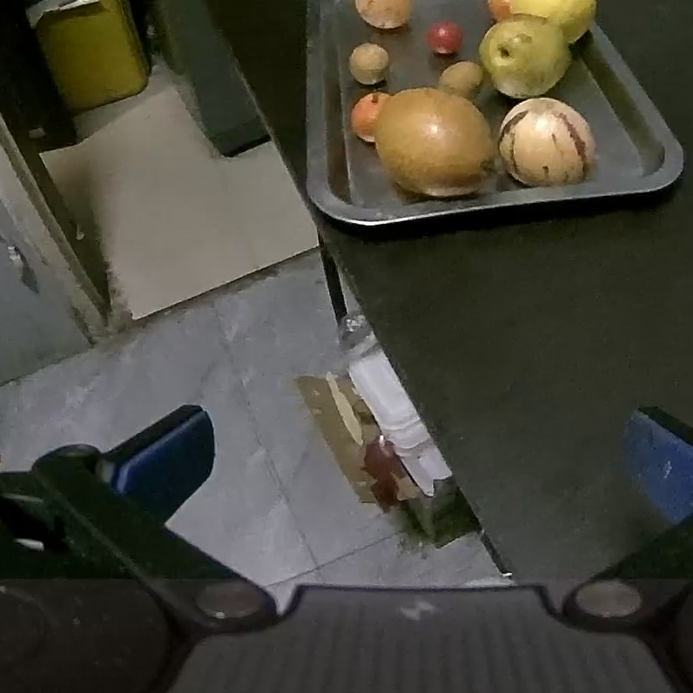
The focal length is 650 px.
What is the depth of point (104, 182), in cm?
148.9
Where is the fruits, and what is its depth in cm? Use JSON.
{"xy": [437, 140], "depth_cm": 30.0}
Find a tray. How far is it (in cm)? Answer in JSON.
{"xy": [663, 161], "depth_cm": 33.4}
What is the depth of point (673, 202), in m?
0.332
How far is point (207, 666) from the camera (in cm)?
4.8
